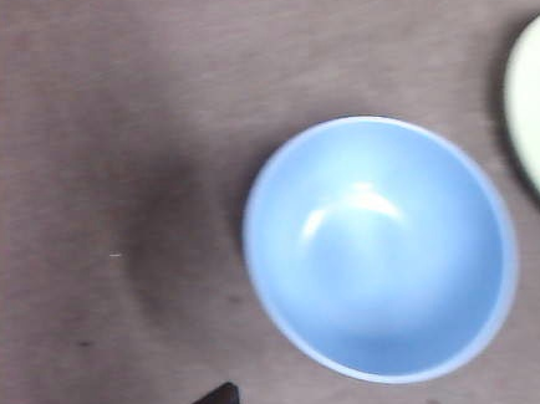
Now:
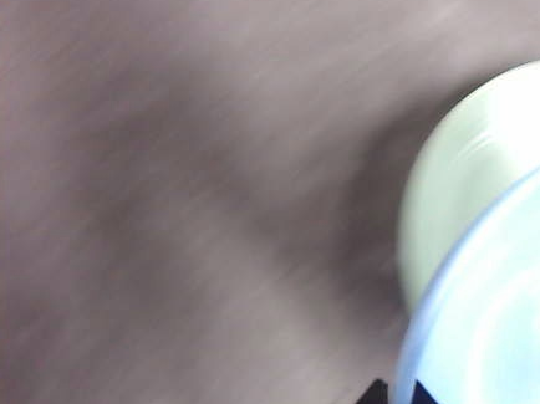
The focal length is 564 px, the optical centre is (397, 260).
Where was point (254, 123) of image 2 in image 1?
[398, 15]
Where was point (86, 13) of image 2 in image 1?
out of view
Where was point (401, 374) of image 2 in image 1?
moved
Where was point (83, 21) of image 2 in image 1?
out of view
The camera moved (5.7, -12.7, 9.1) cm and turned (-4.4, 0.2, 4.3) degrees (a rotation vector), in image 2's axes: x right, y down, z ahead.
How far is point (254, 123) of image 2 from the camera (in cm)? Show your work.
Same point in image 1: (398, 15)
Lens distortion: small
Corrected for the turn = (398, 15) rotated by (4.4, -0.2, -4.3) degrees = (375, -38)
Disparity in y = -38 - 123 = -161 px
Pixels from centre = -38 - 260 = -298 px
Depth = (focal length × move down - pixels from centre × move ahead) / disparity = (564 × (-12.7) - (-298) × 9.1) / (-161) = (-7162.8 - (-2711.8)) / (-161) = -4451 / (-161) = 27.6 cm
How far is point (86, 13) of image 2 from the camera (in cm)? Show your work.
Same point in image 1: out of view, so can't triangulate
Estimated depth ≈ 26.8 cm
